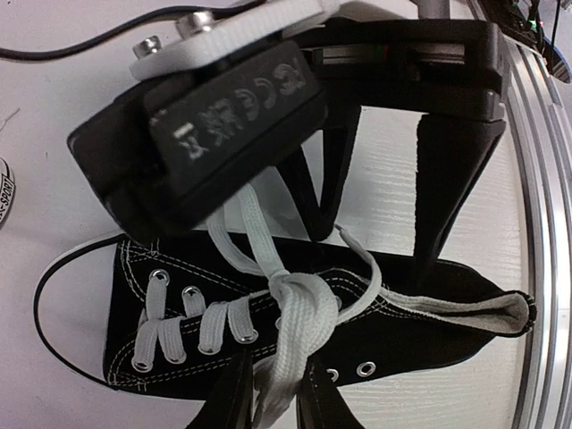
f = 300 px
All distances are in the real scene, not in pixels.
direct distance the spot at column 530, row 197–the spot at column 243, row 335 - 24.3 centimetres
direct distance the spot at column 442, row 302–the spot at column 493, row 265 - 9.5 centimetres
direct distance the spot at column 286, row 345–the spot at column 121, row 34 - 27.7 centimetres
the spot at column 493, row 265 depth from viewpoint - 17.7 centimetres
far object the spot at column 243, row 335 vs the spot at column 286, row 345 - The spot at column 243, row 335
the spot at column 456, row 59 camera distance - 6.9 centimetres
depth of the spot at column 530, row 197 - 19.2 centimetres
